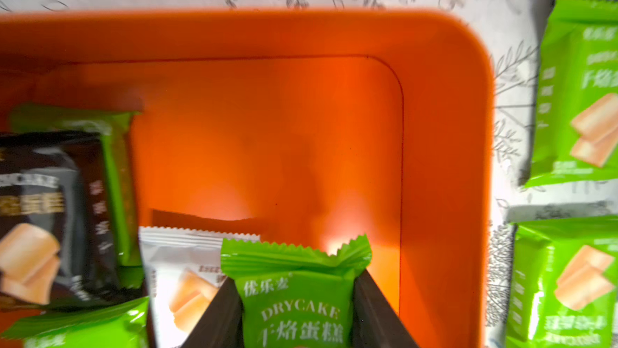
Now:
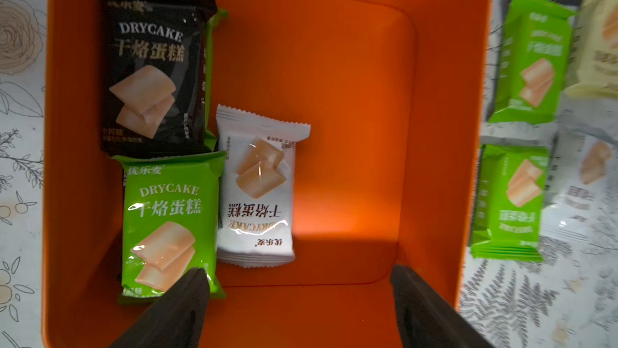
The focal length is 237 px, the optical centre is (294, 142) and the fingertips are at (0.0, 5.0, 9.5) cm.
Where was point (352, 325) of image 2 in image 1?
out of view
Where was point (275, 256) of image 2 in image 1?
out of view
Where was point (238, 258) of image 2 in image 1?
out of view
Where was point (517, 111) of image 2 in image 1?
[568, 175]
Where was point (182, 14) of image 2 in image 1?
[49, 155]
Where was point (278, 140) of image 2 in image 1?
[214, 271]
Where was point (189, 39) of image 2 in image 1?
[68, 181]
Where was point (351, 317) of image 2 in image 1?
out of view
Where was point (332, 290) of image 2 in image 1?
out of view
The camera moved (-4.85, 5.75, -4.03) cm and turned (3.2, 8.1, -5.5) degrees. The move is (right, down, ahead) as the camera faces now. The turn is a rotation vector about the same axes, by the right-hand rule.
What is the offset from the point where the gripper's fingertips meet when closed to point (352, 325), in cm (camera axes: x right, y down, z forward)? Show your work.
Same point in image 1: out of view, so can't triangulate
Depth ≈ 14.6 cm
Right of the camera ≈ 3.6 cm
Down from the camera ≈ 10.6 cm
From the fingertips = (right, down, depth) - fingertips = (3.6, 10.6, 14.6) - (0.0, 5.0, 9.5) = (3.6, 5.6, 5.1) cm
If I closed now, would that point be between the fingertips? no
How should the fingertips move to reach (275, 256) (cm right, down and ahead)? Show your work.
Same point in image 1: out of view, so can't triangulate
Depth ≈ 15.0 cm
Right of the camera ≈ -1.2 cm
Down from the camera ≈ 6.7 cm
From the fingertips = (right, down, depth) - fingertips = (-1.2, 6.7, 15.0) - (0.0, 5.0, 9.5) = (-1.2, 1.7, 5.5) cm
If I closed now, would that point be between the fingertips? no
